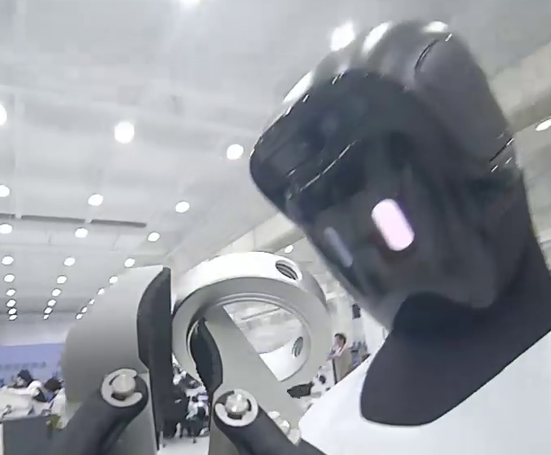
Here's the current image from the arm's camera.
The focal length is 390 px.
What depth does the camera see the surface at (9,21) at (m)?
It's roughly 3.626 m from the lens.

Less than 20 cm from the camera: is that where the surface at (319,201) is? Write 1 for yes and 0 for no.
0

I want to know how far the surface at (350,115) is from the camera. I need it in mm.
287 mm, roughly.

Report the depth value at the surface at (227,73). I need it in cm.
The surface at (227,73) sits about 480.0 cm away.

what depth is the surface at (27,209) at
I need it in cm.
Its depth is about 627.2 cm.

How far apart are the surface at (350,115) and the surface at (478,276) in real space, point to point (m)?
My estimate is 0.145 m.

